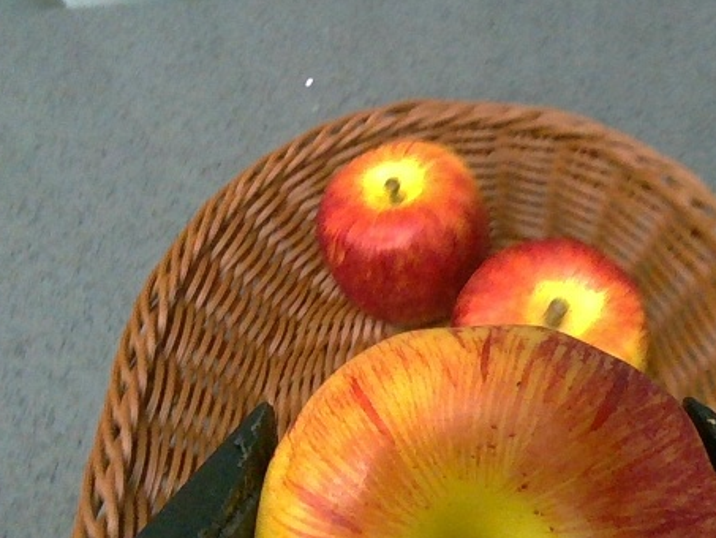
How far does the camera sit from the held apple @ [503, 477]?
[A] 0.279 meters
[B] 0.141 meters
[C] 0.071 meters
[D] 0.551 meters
C

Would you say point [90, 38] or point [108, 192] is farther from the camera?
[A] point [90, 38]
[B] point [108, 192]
A

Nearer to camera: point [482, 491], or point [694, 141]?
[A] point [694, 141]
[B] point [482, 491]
B

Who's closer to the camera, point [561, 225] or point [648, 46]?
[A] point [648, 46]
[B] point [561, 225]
B

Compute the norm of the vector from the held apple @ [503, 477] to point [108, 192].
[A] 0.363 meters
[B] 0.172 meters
A

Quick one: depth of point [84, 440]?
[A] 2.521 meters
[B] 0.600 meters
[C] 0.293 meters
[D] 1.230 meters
C

